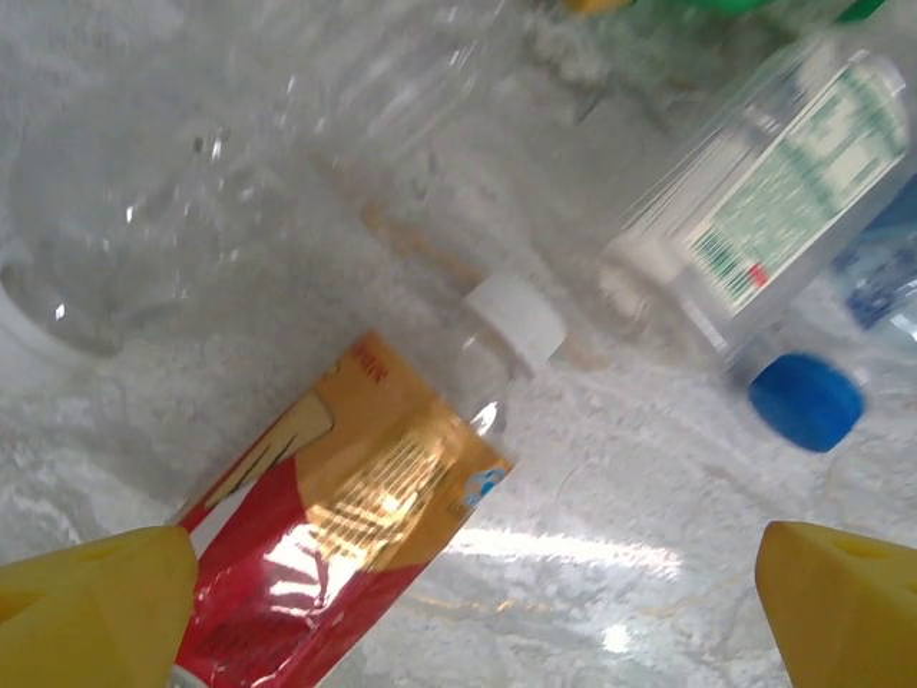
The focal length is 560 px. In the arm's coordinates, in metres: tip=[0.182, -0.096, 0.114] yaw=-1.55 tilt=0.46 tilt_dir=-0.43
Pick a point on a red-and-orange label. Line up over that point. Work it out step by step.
Red-and-orange label: at (346, 545)
Going straight down, the gripper lands at: (431, 477)
Gap right in the picture ≈ -0.021 m
Gap up in the picture ≈ -0.016 m
Picture right, in the arm's axes = (cos(yaw), sin(yaw)) = (cos(-1.55), sin(-1.55)) = (0.021, -1.000)
Picture up, in the arm's axes = (-sin(yaw), cos(yaw)) = (1.000, 0.021)
Move = gap right × picture right + gap up × picture up = -0.021 × (0.021, -1.000) + (-0.016) × (1.000, 0.021) = (-0.016, 0.021) m
New position = tip + move = (0.182, -0.096) + (-0.016, 0.021) = (0.166, -0.075) m
Length of the move = √((-0.016)² + 0.021²) = 0.026 m
Lined up before moving (within 0.02 m)? 0.026 ≥ 0.02, so no
